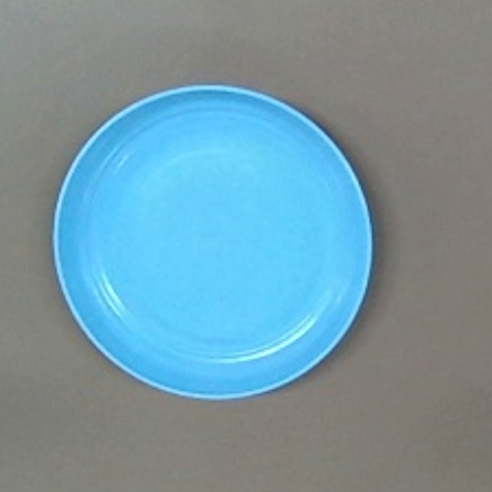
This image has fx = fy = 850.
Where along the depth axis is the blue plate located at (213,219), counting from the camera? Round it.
Roughly 0.55m.
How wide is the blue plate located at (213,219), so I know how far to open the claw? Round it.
Roughly 0.20m.
